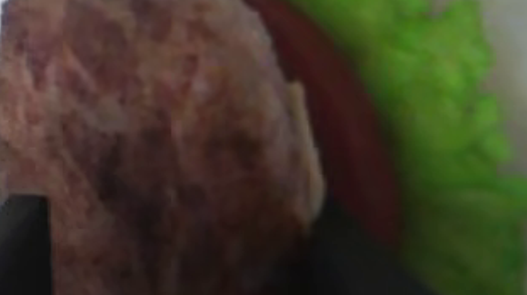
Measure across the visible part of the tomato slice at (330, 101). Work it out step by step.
Real size ≈ 4.1 cm
Opposite edges: (286, 2), (394, 246)
Apparent size = √((394 - 286)² + (246 - 2)²) = 267 px
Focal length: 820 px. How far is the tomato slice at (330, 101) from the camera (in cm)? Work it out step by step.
Depth = focal length × real size / apparent size = 820 × 4.1 / 267 = 12.6 cm
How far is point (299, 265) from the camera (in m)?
0.110
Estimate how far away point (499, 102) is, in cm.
13.6
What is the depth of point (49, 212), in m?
0.124
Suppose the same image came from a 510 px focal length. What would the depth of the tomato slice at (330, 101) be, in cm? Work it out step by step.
Depth = focal length × real size / apparent size = 510 × 4.1 / 267 = 7.8 cm
